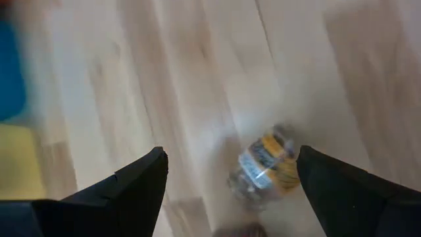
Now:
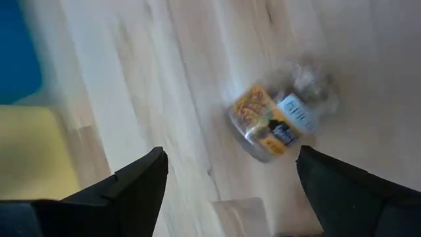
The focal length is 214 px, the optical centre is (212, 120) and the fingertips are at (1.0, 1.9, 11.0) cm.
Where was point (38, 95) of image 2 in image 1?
[20, 117]
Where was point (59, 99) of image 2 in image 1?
[37, 121]
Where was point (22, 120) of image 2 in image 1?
[5, 136]
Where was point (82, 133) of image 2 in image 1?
[55, 148]
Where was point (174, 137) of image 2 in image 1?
[133, 149]
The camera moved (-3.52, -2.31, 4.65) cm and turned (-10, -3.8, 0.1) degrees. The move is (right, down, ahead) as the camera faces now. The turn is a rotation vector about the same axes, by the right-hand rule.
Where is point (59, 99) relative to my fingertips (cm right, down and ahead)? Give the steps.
Match in image 1: (37, 121)
Lens distortion: small
Without the rotation = (37, 121) rotated by (10, 3.8, -0.1) degrees = (57, 84)
Shift in y = 84 − 99 = -15 px
Pixels from centre = 84 − 120 = -36 px
Depth = (focal length × move down − pixels from centre × move ahead) ÷ shift = (214 × (-2.31) − (-36) × 4.65) ÷ (-15) = (-494.34 − (-167.4)) ÷ (-15) = -326.94 ÷ (-15) = 21.8 cm
Right of the camera ≈ -15.8 cm
Down from the camera ≈ -2.2 cm
From the fingertips = (right, down, depth) − fingertips = (-15.8, -2.2, 21.8) − (1.0, 1.9, 11.0) = (-16.8, -4.1, 10.8) cm
Between the fingers? no
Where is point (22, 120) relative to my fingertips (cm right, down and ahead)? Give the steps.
Match in image 1: (5, 136)
Lens distortion: small
Without the rotation = (5, 136) rotated by (10, 3.8, -0.1) degrees = (30, 99)
Shift in y = 99 − 120 = -21 px
Pixels from centre = 99 − 120 = -21 px
Depth = (focal length × move down − pixels from centre × move ahead) ÷ shift = (214 × (-2.31) − (-21) × 4.65) ÷ (-21) = (-494.34 − (-97.65)) ÷ (-21) = -396.69 ÷ (-21) = 18.9 cm
Right of the camera ≈ -17.0 cm
Down from the camera ≈ 0.0 cm
From the fingertips = (right, down, depth) − fingertips = (-17.0, 0.0, 18.9) − (1.0, 1.9, 11.0) = (-18.0, -1.9, 7.9) cm
Between the fingers? no
